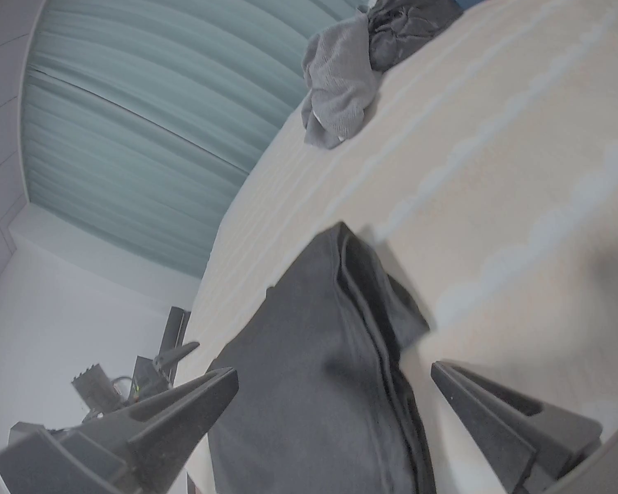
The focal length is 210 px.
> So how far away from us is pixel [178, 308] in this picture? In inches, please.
86.9 in
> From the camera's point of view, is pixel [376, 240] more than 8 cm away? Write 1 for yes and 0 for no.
1
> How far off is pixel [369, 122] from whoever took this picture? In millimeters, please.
241 mm
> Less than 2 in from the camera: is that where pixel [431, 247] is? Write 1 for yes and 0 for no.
0
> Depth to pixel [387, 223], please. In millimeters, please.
147 mm
